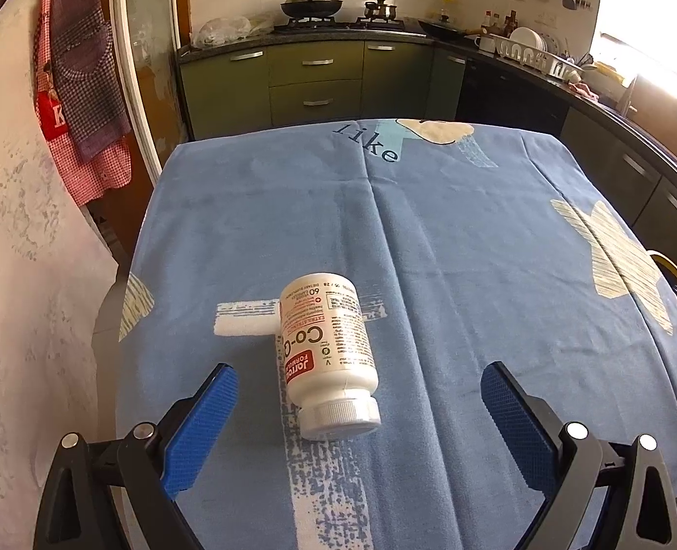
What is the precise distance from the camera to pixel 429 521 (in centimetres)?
11.5

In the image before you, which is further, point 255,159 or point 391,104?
point 391,104

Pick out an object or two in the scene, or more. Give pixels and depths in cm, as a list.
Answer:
- white supplement bottle (327, 344): 13.9 cm

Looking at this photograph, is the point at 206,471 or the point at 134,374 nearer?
the point at 206,471

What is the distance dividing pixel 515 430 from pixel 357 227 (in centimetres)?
20.9

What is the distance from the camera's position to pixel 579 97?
63.9cm

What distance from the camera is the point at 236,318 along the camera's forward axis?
0.201m

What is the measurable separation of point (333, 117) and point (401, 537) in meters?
1.627

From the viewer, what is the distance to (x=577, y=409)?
14.6 centimetres

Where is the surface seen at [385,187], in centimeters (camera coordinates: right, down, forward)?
(4.7, -9.0, 29.9)

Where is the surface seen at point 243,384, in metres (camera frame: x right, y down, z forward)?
(-0.059, 0.066, 0.171)

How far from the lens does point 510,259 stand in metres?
0.237

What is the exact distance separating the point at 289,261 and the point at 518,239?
21.5 cm

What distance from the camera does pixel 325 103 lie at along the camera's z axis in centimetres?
134.9

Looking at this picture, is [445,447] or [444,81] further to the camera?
[444,81]

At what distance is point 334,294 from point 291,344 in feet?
0.114

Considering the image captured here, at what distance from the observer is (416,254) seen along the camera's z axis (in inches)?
9.40

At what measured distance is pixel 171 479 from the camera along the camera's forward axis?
56mm
